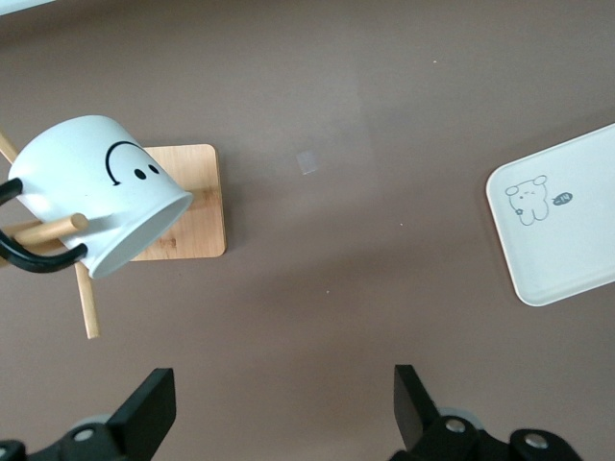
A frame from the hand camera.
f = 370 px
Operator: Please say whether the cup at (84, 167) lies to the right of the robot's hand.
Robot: no
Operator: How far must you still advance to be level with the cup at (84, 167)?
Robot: Approx. 0.088 meters.
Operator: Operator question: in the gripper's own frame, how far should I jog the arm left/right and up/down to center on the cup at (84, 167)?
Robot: Left: 0.139 meters, up: 0.099 meters.
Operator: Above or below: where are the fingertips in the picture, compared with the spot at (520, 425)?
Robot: Above.
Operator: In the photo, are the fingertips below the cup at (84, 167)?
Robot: Yes.
